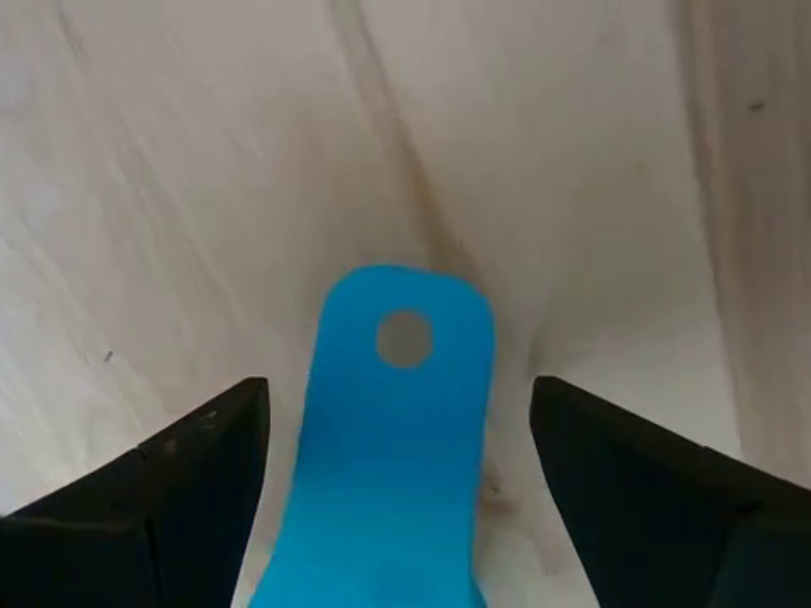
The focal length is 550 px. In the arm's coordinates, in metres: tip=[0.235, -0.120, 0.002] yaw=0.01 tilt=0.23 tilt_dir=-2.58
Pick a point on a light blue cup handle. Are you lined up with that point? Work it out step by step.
Light blue cup handle: pixel (379, 515)
Where the gripper would land: (406, 404)
Error right in the image ≈ -0.001 m
Error up in the image ≈ -0.004 m
Image right, in the arm's axes = (cos(yaw), sin(yaw)) = (cos(0.01), sin(0.01)) = (1.000, 0.010)
Image up, in the arm's axes = (-sin(yaw), cos(yaw)) = (-0.010, 1.000)
Move = error right × image right + error up × image up = -0.001 × (1.000, 0.010) + (-0.004) × (-0.010, 1.000) = (-0.001, -0.004) m
Target = tip + move = (0.235, -0.120) + (-0.001, -0.004) = (0.234, -0.124) m
Length of the move = √((-0.001)² + (-0.004)²) = 0.004 m
Lined up (within 0.02 m)? 0.004 < 0.02, so yes
